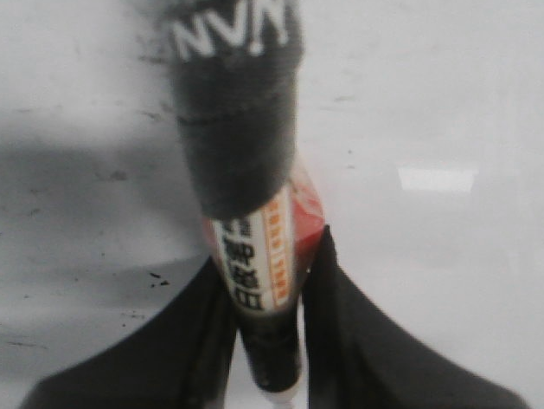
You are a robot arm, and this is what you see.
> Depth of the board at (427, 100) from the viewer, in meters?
0.097 meters
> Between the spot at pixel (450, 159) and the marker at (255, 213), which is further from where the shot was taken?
The spot at pixel (450, 159)
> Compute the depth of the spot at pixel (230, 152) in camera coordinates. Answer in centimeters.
7.3 centimeters
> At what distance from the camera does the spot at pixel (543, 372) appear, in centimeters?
17.4 centimeters
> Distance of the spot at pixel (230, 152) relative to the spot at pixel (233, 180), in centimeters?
0.5 centimeters
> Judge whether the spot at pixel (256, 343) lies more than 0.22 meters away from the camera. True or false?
False
